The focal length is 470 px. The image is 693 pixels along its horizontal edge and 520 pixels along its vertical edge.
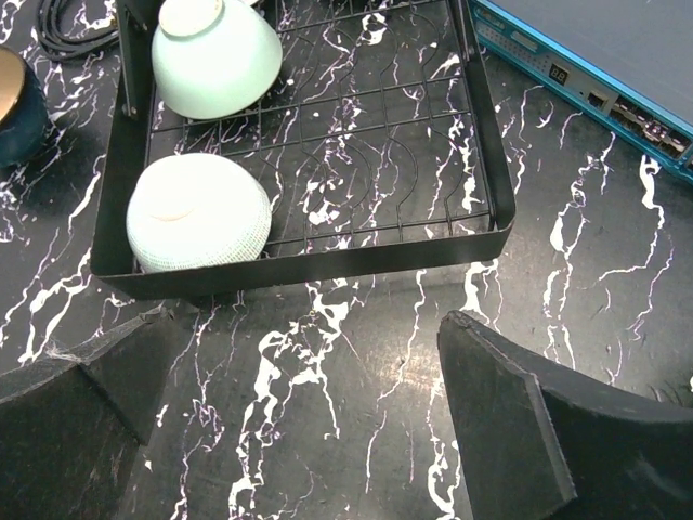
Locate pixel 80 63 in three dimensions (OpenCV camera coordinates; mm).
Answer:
(-289, -214, 496)

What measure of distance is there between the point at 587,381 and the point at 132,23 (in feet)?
1.489

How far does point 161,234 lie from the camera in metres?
0.314

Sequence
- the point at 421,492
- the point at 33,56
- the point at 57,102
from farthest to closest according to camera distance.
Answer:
the point at 33,56
the point at 57,102
the point at 421,492

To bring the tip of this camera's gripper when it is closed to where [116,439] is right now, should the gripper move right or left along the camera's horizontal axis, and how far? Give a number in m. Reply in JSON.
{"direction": "left", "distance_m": 0.040}

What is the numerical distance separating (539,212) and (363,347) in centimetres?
16.7

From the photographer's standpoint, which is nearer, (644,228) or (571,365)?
(571,365)

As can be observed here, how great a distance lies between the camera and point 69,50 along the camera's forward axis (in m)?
0.497

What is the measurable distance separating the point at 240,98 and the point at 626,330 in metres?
0.340

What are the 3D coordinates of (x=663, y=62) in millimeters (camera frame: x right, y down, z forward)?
(226, -141, 342)

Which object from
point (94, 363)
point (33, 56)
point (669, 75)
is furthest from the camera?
point (33, 56)

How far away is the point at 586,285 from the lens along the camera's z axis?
1.099 feet

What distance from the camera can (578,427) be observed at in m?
0.070

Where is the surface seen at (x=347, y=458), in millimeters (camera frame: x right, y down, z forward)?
(0, 134, 315)

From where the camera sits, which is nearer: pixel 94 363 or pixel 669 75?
pixel 94 363

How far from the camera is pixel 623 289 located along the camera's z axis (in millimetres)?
330

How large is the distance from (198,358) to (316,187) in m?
0.167

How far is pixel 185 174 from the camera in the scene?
12.60 inches

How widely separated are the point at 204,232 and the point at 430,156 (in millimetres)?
194

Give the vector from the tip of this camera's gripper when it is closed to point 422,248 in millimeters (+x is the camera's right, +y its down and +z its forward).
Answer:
(62, -26, 152)

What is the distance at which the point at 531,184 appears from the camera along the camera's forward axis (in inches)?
14.53

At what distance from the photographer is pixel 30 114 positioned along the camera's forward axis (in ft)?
1.353

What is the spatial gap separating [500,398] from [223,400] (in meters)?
0.282

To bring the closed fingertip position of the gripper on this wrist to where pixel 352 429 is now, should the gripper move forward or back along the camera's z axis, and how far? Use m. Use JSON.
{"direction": "forward", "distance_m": 0.173}

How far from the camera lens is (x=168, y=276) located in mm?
309

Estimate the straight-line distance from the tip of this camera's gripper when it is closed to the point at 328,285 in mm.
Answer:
214

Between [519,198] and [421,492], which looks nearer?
[421,492]
